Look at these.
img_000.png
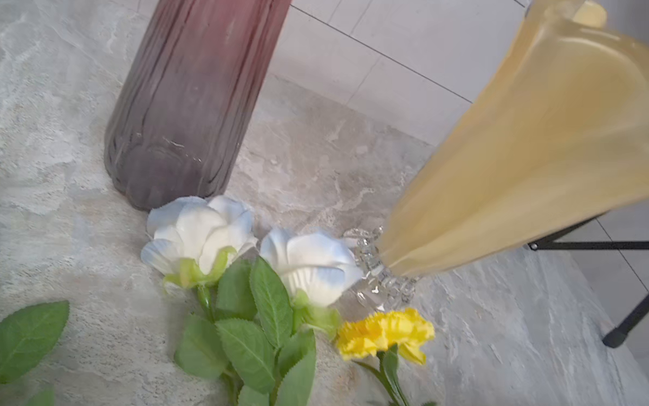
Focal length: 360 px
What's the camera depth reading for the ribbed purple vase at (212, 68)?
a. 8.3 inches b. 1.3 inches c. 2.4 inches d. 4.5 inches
a.
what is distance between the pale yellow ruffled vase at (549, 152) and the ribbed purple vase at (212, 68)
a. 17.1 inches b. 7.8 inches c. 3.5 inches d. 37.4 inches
b.
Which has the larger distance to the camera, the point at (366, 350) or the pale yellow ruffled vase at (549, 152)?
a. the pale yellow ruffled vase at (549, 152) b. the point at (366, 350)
b.
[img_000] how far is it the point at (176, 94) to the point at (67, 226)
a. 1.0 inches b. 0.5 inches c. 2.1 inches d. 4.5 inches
d.
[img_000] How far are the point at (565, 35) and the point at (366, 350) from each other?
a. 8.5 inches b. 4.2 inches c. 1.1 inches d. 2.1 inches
a.
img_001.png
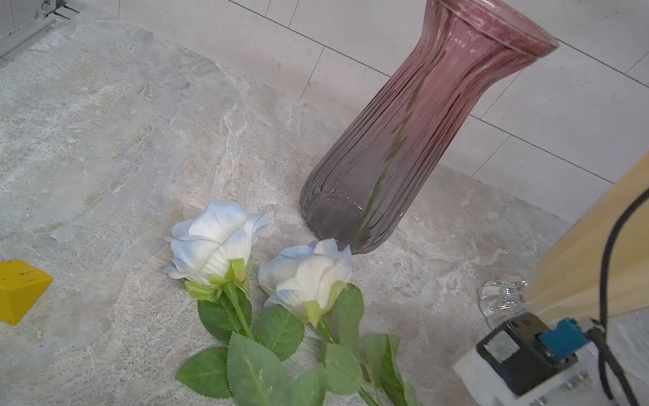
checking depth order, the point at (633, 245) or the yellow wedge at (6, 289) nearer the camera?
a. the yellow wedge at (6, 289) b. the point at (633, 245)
a.
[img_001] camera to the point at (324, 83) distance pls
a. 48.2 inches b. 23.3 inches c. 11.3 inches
b.
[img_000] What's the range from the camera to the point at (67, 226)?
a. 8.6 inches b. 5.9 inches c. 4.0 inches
a.
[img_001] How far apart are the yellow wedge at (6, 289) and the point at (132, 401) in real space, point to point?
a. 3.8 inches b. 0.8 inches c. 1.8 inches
a.
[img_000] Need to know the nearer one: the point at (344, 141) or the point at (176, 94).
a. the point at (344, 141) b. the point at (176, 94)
b.
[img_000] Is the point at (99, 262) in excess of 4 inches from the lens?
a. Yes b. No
a.
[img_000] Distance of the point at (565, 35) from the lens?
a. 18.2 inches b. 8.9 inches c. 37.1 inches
b.
